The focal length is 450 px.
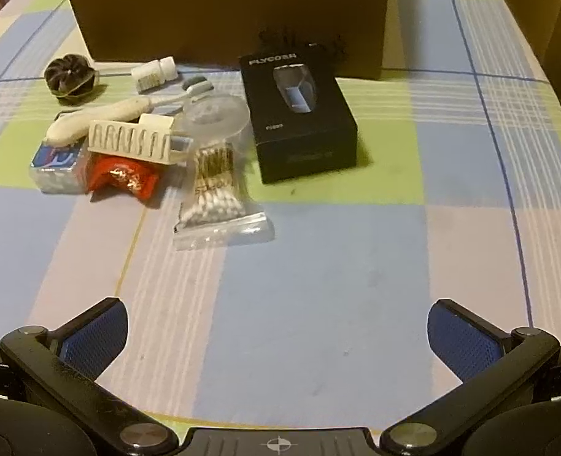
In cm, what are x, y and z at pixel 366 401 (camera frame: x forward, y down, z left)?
(27.1, 10.9, -5.3)

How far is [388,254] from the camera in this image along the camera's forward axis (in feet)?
1.078

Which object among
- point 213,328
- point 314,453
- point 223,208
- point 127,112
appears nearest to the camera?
point 314,453

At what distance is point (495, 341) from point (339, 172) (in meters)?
0.290

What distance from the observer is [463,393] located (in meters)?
0.070

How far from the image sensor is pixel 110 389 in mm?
284

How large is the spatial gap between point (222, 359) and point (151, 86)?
0.308 metres

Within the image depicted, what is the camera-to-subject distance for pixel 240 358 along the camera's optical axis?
0.294 meters

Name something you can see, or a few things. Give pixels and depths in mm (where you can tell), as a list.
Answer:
- white comb-like rack (131, 139): 355 mm
- brown open box (229, 14): 410 mm
- small white bottle (153, 73): 449 mm
- red packet (123, 176): 357 mm
- black shaver box (300, 118): 351 mm
- clear cup (218, 118)

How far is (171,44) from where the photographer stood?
1.494ft

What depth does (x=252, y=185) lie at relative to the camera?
0.375 m

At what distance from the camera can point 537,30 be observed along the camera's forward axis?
2.717ft

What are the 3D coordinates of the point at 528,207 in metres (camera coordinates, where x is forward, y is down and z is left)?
(0.339, -0.014, -0.204)

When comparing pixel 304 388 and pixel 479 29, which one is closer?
pixel 304 388

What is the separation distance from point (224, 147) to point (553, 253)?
0.276m

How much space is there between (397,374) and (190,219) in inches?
7.40

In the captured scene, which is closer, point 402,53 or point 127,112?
point 127,112

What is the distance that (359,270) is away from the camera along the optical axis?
12.73 inches
